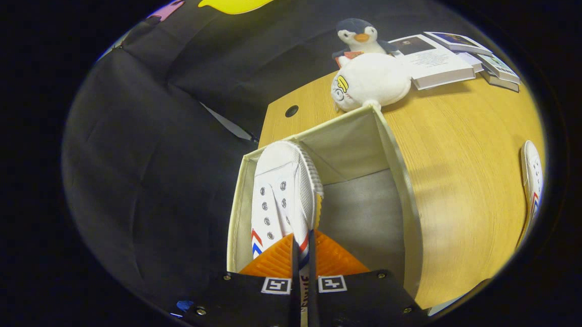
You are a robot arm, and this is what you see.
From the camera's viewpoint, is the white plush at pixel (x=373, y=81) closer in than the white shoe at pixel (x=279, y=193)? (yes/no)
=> No
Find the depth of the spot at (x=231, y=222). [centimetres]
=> Roughly 18.9 cm
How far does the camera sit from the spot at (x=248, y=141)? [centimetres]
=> Roughly 96.7 cm
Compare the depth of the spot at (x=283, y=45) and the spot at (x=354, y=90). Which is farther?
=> The spot at (x=283, y=45)
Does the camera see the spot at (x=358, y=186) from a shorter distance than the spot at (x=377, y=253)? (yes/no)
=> No
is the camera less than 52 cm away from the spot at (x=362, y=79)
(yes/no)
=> Yes
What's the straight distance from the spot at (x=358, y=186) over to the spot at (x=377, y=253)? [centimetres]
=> Roughly 14.9 cm
